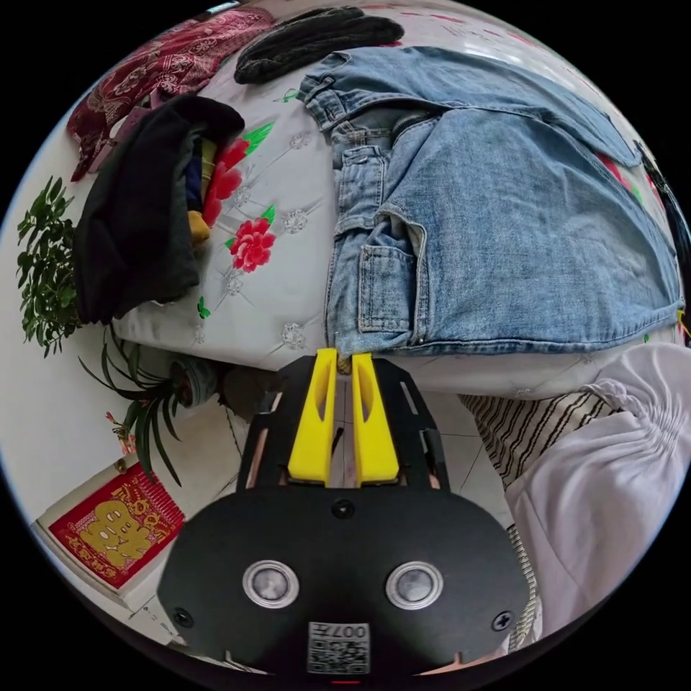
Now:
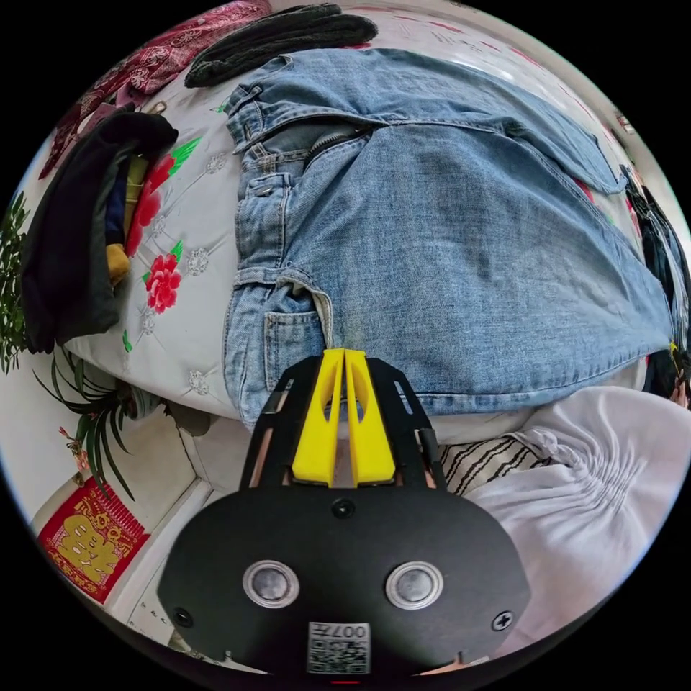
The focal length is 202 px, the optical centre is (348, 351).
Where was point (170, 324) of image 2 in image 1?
[261, 281]
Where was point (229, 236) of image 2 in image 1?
[328, 198]
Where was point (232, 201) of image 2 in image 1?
[325, 170]
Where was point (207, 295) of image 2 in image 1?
[308, 249]
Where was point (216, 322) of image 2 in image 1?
[318, 273]
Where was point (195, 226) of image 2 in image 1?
[287, 192]
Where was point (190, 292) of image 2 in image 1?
[286, 249]
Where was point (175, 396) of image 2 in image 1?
[258, 358]
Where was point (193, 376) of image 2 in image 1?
[288, 329]
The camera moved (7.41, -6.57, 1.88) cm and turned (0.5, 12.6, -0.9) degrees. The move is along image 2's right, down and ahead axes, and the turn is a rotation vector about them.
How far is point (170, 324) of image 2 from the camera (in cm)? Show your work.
In image 1: (261, 281)
Lens distortion: too large to triangulate
Depth by eye ~ 22.5 cm
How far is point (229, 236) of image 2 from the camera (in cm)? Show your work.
In image 1: (328, 198)
Lens distortion: too large to triangulate
Depth by eye ~ 20.3 cm
